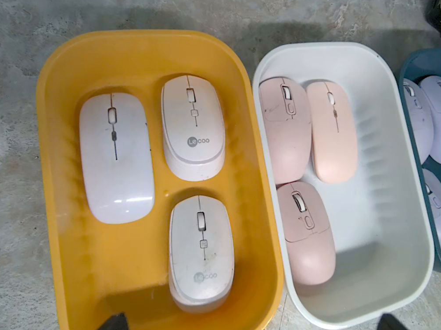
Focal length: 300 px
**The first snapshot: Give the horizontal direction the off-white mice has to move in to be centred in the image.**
right

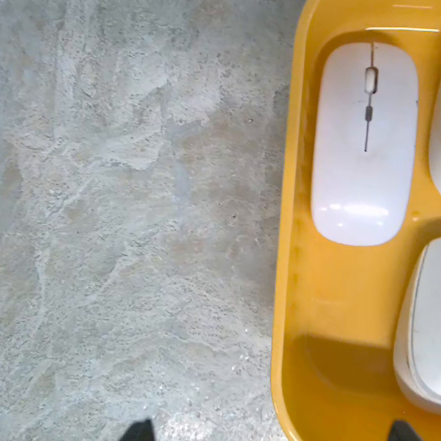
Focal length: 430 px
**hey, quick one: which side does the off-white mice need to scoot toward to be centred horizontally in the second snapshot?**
left

